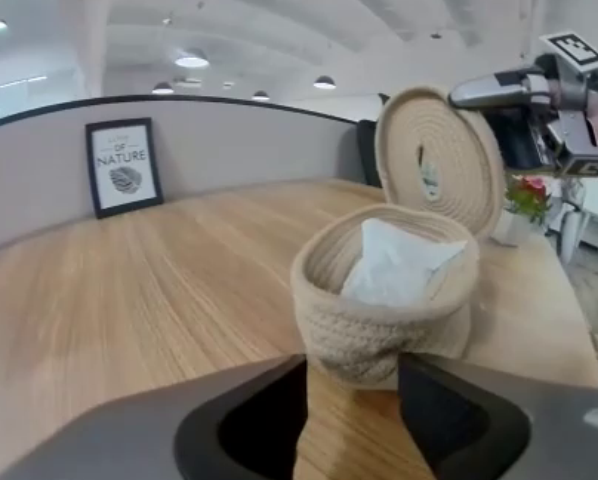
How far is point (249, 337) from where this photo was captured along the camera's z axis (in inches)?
6.74

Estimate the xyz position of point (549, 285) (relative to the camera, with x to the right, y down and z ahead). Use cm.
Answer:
(35.9, 6.5, 19.2)

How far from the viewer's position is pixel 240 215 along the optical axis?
1.429 feet

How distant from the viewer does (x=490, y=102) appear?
0.153 m

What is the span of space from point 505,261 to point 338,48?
22.783 ft

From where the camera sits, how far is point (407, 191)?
0.281 meters

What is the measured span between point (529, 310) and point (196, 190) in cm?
73.7

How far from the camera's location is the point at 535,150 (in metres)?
0.150

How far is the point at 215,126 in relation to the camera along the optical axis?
23.12 inches

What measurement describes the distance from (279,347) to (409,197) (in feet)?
0.822

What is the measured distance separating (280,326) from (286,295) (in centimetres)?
4.1

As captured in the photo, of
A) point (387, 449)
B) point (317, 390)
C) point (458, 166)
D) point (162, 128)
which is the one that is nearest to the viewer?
point (387, 449)

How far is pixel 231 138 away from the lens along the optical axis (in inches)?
24.74

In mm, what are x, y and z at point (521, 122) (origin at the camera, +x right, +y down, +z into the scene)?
(241, -142, 157)

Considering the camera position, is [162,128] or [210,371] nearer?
[210,371]

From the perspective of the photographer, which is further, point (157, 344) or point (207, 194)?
point (207, 194)

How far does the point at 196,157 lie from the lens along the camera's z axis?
584mm
